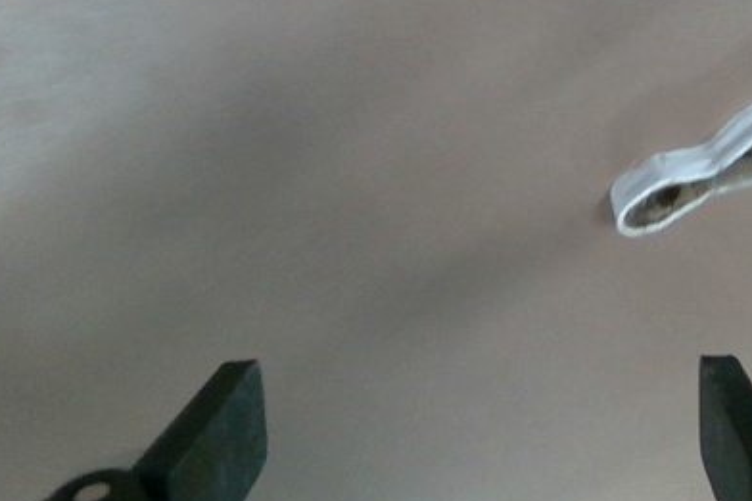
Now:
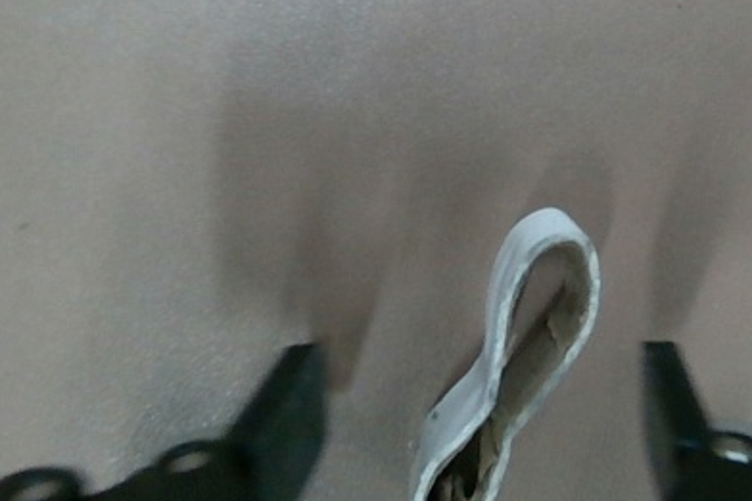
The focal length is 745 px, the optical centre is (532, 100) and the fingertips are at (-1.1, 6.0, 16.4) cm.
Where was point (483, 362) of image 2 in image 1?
[712, 149]
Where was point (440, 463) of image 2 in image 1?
[669, 183]
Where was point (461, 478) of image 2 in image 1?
[662, 197]
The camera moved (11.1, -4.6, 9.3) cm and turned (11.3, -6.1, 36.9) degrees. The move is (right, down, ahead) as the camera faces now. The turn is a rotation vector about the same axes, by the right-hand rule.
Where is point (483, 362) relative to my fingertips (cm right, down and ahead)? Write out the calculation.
Same point in image 1: (712, 149)
Lens distortion: small
Without the rotation = (712, 149) rotated by (-11.3, 6.1, -36.9) degrees = (837, 143)
Parallax in x = 837 - 483 = 354 px
Pixels from centre = 837 - 532 = 305 px
Depth = (focal length * move right - pixels from centre * move ahead) / parallax = (745 * 11.1 - 305 * 9.3) / 354 = (8269.5 - 2836.5) / 354 = 5433 / 354 = 15.3 cm
Right of the camera = (x - centre x) * depth / focal length = (483 - 532) * 15.3 / 745 = -1.0 cm
Down from the camera = (y - centre y) * depth / focal length = (362 - 100) * 15.3 / 745 = 5.4 cm
Offset = (right, down, depth) - fingertips = (-1.0, 5.4, 15.3) - (-1.1, 6.0, 16.4) = (0.1, -0.6, -1.1) cm
If I closed now, would that point be between the fingertips? yes
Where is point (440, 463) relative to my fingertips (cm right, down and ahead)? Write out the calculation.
Same point in image 1: (669, 183)
Lens distortion: small
Without the rotation = (669, 183) rotated by (-11.3, 6.1, -36.9) degrees = (824, 199)
Parallax in x = 824 - 440 = 384 px
Pixels from centre = 824 - 532 = 292 px
Depth = (focal length * move right - pixels from centre * move ahead) / parallax = (745 * 11.1 - 292 * 9.3) / 384 = (8269.5 - 2715.6) / 384 = 5553.9 / 384 = 14.5 cm
Right of the camera = (x - centre x) * depth / focal length = (440 - 532) * 14.5 / 745 = -1.8 cm
Down from the camera = (y - centre y) * depth / focal length = (463 - 100) * 14.5 / 745 = 7.1 cm
Offset = (right, down, depth) - fingertips = (-1.8, 7.1, 14.5) - (-1.1, 6.0, 16.4) = (-0.7, 1.1, -1.9) cm
If I closed now, would that point be between the fingertips? yes
